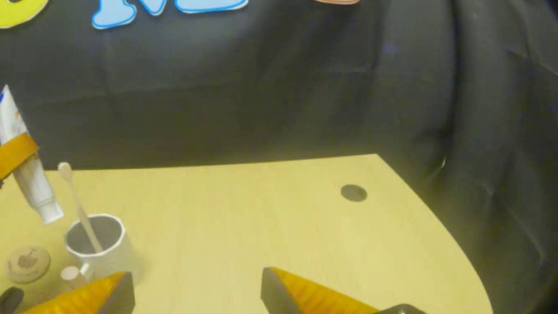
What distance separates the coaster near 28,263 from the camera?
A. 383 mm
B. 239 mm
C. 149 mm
B
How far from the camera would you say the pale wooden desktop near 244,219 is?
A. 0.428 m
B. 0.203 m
A
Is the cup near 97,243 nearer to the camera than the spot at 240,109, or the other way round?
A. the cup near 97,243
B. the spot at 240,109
A
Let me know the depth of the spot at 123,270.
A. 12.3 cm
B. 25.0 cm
B
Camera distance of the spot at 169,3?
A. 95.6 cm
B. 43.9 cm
B
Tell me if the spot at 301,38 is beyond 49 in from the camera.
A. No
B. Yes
A
